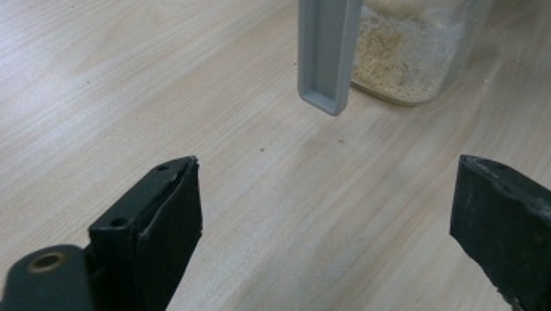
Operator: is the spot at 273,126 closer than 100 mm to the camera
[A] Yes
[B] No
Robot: B
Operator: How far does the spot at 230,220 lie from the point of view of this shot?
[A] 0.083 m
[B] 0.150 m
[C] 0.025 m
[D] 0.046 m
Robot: B
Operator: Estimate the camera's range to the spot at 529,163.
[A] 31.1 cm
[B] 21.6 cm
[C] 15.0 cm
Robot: C
